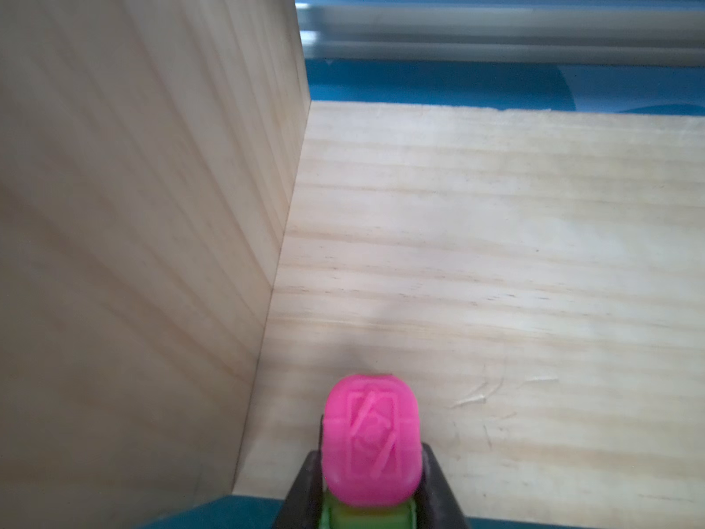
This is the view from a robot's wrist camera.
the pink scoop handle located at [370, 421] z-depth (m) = 0.069
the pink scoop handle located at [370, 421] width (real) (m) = 0.023
